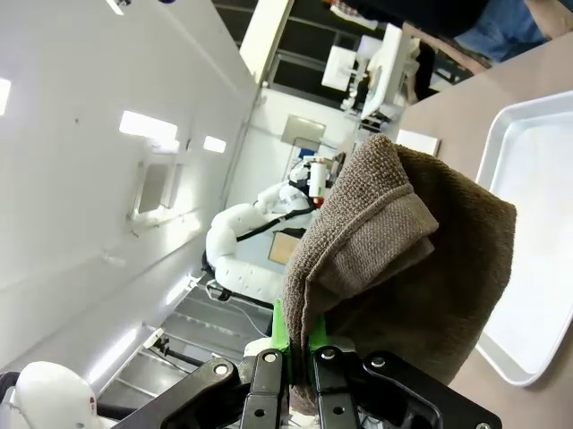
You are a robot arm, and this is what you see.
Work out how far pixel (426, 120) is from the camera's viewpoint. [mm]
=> 902 millimetres.
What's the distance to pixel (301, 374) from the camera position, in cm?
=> 11.0 centimetres.
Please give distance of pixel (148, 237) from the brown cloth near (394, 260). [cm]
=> 352.4 centimetres.
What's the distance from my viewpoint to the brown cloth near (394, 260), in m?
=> 0.107 metres.
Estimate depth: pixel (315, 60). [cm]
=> 537.0 centimetres.
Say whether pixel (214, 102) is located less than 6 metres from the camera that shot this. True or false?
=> True.
